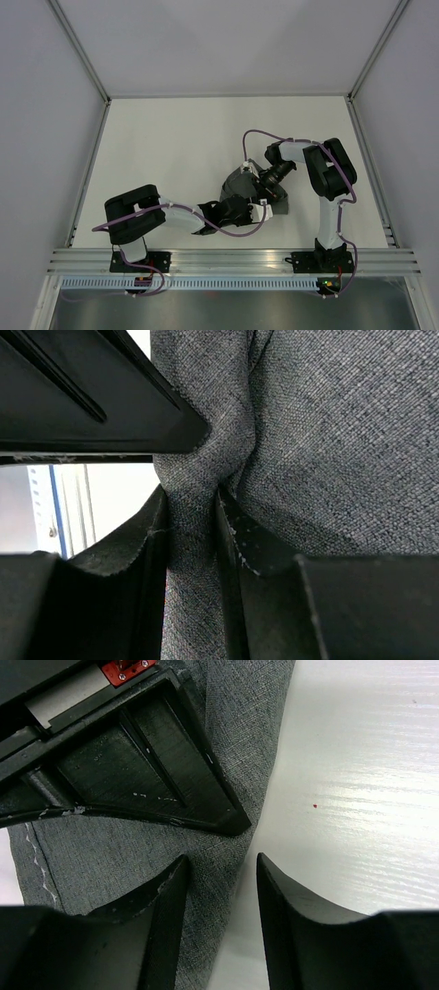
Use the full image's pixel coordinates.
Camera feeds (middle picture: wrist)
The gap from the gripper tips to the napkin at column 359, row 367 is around 3.2 in.
